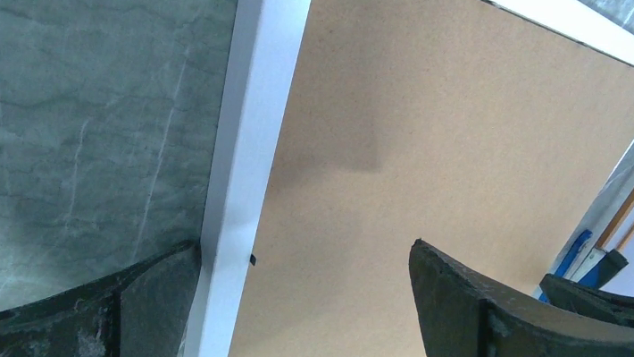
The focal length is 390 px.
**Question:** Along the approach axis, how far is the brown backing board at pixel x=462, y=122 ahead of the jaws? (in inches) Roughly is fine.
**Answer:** 3in.

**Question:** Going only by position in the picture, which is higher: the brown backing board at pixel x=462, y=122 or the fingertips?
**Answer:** The brown backing board at pixel x=462, y=122.

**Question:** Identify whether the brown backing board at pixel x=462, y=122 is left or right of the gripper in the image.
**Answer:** Right.

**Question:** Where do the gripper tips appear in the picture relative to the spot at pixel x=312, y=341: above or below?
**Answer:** Above.

